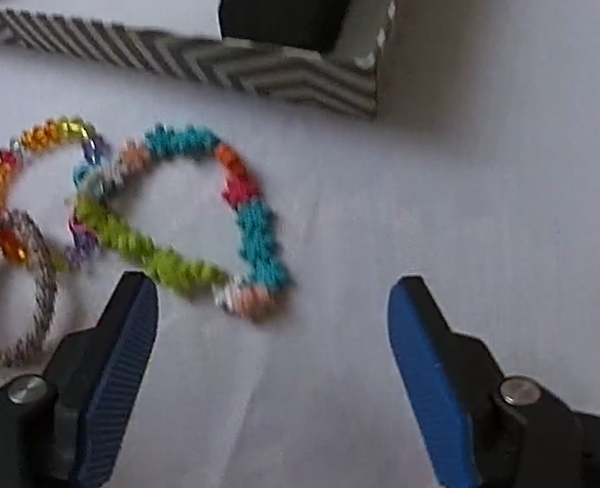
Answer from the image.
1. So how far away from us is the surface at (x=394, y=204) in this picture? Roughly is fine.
I'd estimate 188 mm.
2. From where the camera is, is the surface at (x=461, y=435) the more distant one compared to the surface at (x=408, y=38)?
nope
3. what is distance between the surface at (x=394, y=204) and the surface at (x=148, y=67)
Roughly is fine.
Around 117 mm, point to point.
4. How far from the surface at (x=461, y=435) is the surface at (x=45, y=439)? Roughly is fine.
I get 63 mm.
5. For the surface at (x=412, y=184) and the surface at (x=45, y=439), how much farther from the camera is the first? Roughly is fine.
That's about 116 mm.
